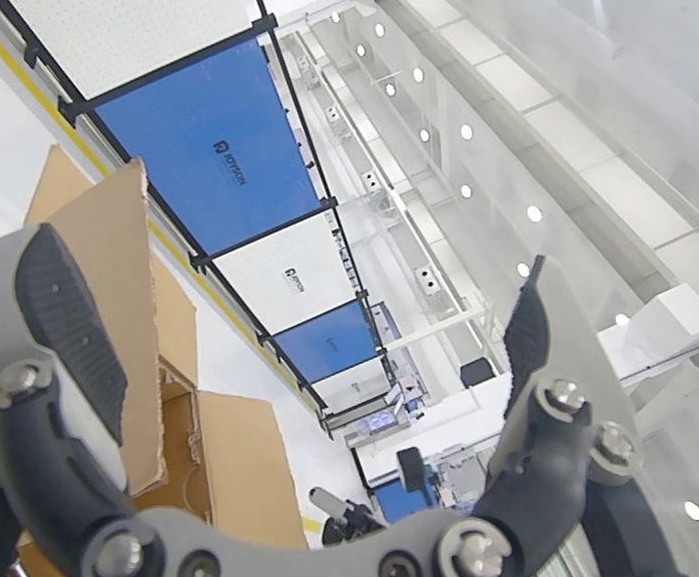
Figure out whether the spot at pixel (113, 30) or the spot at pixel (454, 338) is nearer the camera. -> The spot at pixel (113, 30)
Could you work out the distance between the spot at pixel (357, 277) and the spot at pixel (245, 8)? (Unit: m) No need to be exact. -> 2.7 meters
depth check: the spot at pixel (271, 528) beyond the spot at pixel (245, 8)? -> No
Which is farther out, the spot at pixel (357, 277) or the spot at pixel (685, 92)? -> The spot at pixel (685, 92)
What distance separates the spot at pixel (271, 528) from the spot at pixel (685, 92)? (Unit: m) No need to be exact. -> 9.6 meters
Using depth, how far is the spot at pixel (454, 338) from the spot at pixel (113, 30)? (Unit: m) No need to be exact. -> 8.9 meters
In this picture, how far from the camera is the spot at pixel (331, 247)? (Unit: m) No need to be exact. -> 4.0 meters
